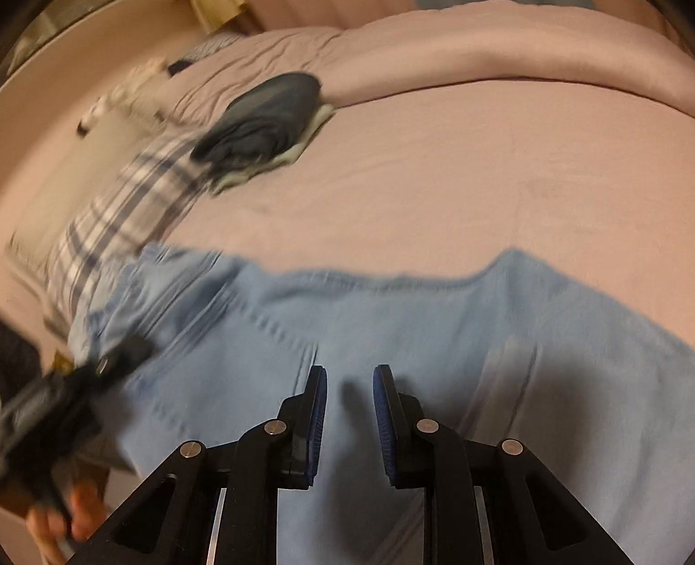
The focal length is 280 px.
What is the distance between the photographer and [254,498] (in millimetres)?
46

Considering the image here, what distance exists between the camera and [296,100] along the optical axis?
1.368 feet

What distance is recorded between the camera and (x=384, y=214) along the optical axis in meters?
0.245

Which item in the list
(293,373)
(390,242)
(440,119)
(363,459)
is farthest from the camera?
(440,119)

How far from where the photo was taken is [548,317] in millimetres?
120

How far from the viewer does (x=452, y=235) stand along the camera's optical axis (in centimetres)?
19.7

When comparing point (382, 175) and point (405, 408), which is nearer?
point (405, 408)

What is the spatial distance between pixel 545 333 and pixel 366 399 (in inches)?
3.90

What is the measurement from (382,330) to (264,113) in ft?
1.363

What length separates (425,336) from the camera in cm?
14.4

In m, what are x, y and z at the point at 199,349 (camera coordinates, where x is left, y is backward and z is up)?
(0.111, -0.187, -0.049)

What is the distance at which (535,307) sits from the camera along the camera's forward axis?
0.416ft

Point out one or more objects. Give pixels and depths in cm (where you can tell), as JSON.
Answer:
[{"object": "plaid shirt", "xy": [136, 207], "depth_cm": 46.3}, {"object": "pale blue jeans", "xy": [351, 335], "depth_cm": 16.0}, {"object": "rolled duvet", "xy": [533, 51]}, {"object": "pink bed", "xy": [488, 180], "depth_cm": 21.2}]

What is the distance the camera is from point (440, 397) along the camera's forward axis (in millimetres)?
120

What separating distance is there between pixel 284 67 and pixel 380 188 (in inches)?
27.71

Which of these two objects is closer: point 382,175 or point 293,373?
point 293,373

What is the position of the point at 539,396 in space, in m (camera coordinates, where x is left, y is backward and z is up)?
(-0.089, -0.099, -0.052)

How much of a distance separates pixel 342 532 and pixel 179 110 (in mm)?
944
